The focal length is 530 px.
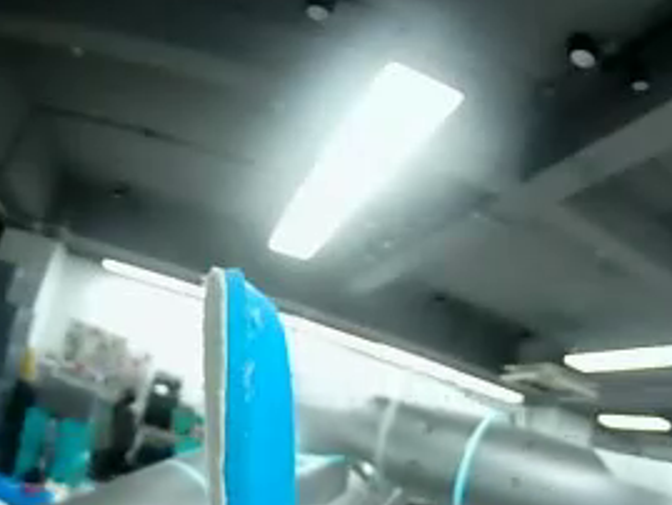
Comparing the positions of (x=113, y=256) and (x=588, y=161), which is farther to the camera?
(x=113, y=256)

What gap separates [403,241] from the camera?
385.2 cm

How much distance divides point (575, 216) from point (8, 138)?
394.5 cm

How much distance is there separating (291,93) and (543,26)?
4.531 feet

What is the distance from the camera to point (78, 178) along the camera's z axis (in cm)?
443.3

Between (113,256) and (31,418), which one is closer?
(31,418)

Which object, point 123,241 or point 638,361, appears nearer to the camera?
point 638,361

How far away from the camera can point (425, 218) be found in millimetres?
3562

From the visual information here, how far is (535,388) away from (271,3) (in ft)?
14.949

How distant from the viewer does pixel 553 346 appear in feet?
15.700

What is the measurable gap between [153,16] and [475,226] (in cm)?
218.8

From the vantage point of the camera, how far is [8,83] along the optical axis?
10.674 ft

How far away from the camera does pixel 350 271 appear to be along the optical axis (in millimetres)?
4599

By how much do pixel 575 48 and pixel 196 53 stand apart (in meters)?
1.799

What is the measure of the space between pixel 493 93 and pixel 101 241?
3612 millimetres

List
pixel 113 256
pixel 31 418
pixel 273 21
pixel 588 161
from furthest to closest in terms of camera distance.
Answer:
pixel 113 256 > pixel 273 21 > pixel 588 161 > pixel 31 418

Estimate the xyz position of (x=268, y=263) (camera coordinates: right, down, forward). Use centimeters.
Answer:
(-61.0, 10.0, 480.8)

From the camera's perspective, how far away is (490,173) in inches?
116.01

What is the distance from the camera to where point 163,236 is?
4.693 meters

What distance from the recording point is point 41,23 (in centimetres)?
238.8

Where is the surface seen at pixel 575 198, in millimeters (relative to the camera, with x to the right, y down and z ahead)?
(1383, -366, 2841)

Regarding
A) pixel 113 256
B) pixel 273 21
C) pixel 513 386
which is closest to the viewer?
pixel 273 21

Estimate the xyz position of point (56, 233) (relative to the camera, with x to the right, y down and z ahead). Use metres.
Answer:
(-2.605, -0.276, 4.517)
